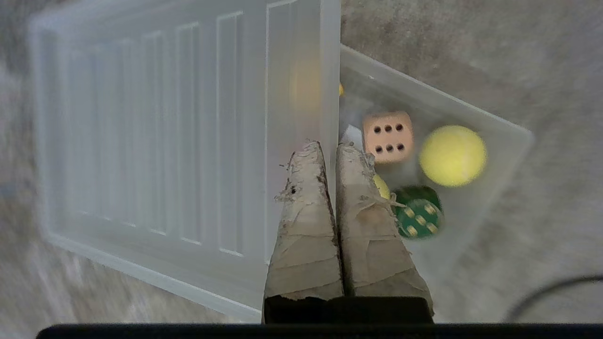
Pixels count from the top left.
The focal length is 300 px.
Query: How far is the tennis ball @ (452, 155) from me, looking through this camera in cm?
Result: 31.8 centimeters
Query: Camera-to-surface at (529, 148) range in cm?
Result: 36.5 centimeters
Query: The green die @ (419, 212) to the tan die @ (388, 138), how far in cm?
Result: 9.1 centimeters
